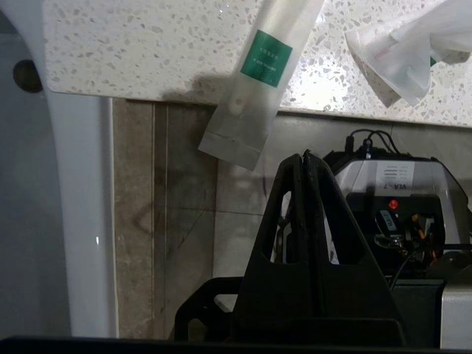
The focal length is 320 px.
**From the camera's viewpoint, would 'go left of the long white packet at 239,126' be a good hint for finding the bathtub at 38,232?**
yes

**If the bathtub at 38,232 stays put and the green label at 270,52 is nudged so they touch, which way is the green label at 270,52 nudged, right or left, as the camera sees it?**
left

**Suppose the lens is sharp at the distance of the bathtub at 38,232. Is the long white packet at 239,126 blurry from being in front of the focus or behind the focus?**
in front of the focus

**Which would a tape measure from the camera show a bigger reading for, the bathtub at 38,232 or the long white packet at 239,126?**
the bathtub

